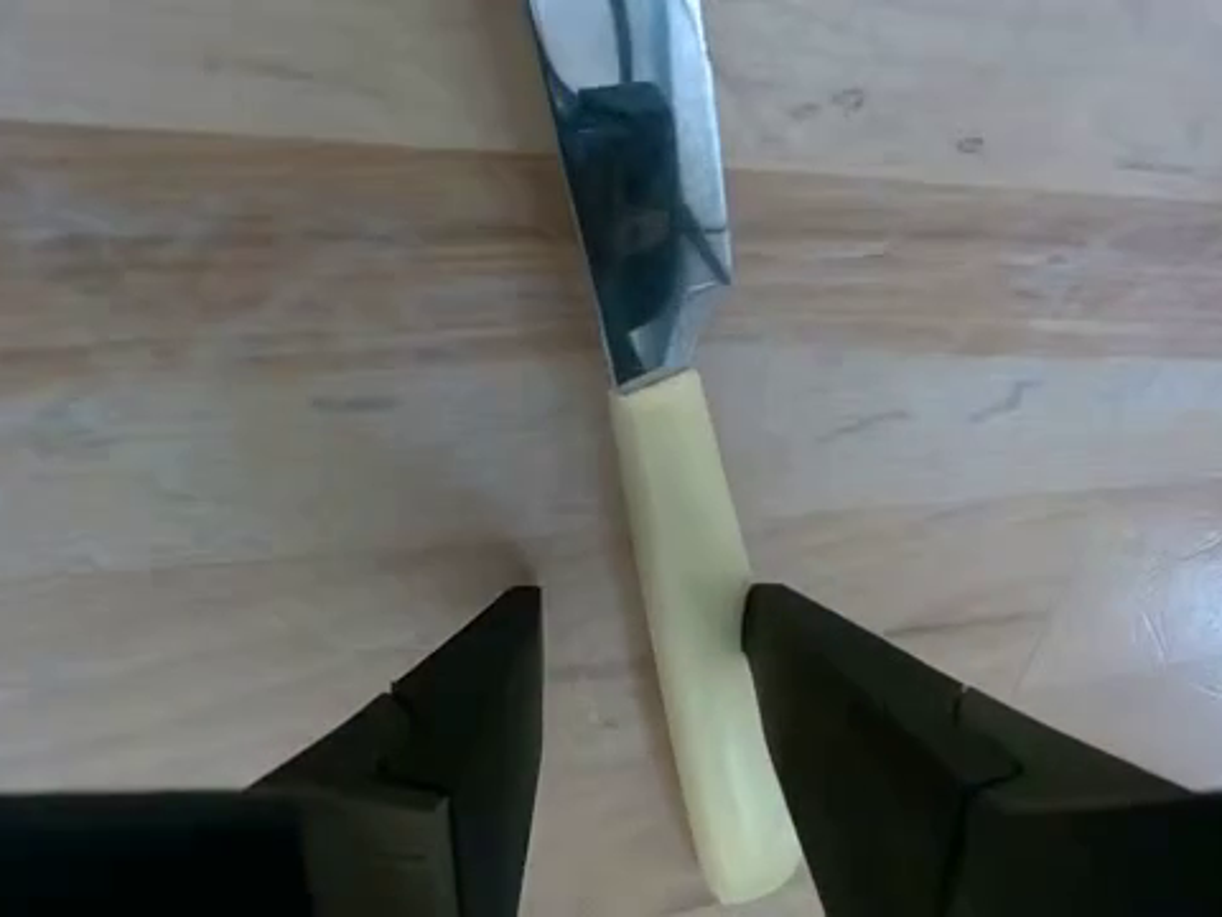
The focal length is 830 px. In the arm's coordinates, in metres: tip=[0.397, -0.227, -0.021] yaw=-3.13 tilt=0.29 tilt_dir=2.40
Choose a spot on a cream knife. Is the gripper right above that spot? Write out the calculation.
Cream knife: pixel (698, 638)
Going straight down, the gripper lands at: (640, 611)
Offset right in the picture ≈ 0.001 m
Offset up in the picture ≈ 0.009 m (measured in the arm's xy plane; from this camera angle, the point appears below the landing spot)
Picture right, in the arm's axes = (cos(yaw), sin(yaw)) = (cos(-3.13), sin(-3.13)) = (-1.000, -0.012)
Picture up, in the arm's axes = (-sin(yaw), cos(yaw)) = (0.012, -1.000)
Move = offset right × picture right + offset up × picture up = 0.001 × (-1.000, -0.012) + 0.009 × (0.012, -1.000) = (-0.001, -0.009) m
Target = tip + move = (0.397, -0.227) + (-0.001, -0.009) = (0.396, -0.236) m
Length of the move = √((-0.001)² + (-0.009)²) = 0.009 m
Lined up (within 0.02 m)? 0.009 < 0.02, so yes
